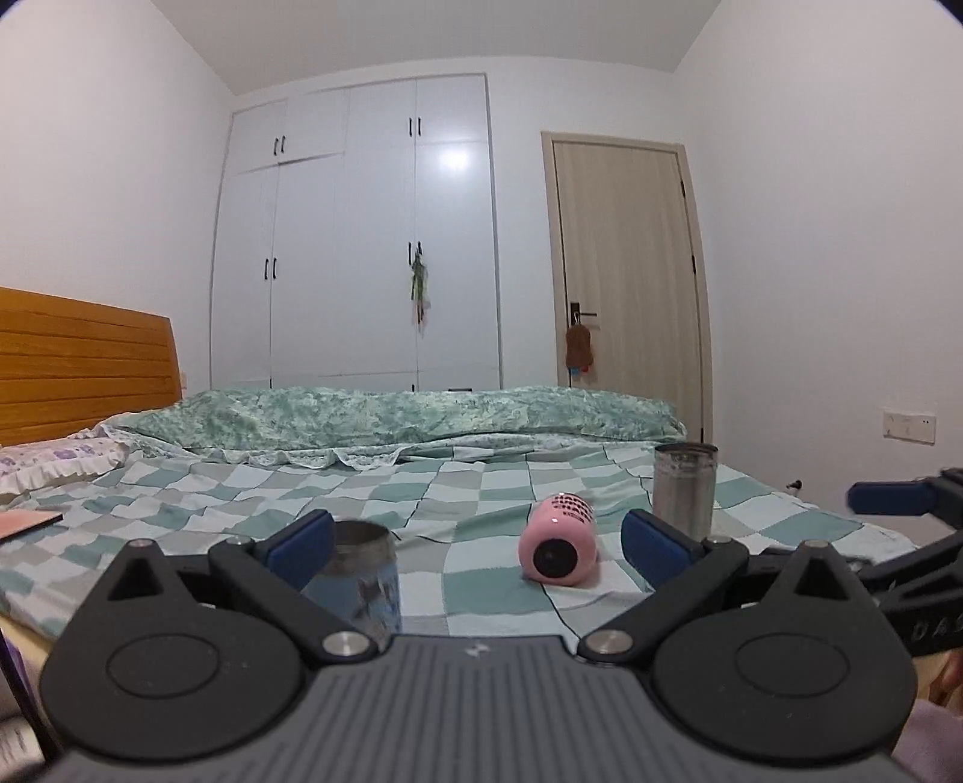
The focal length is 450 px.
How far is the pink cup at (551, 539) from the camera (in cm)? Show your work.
Actual size ≈ 7.7 cm
Edges: (519, 539), (595, 539)
Size in pixels = 595 − 519 = 76 px
Distance from the camera = focal length × actual size ÷ size in pixels = 450 × 7.7 ÷ 76 = 45.6 cm
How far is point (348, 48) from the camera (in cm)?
204.9
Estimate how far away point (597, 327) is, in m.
2.319
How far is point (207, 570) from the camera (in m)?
0.083
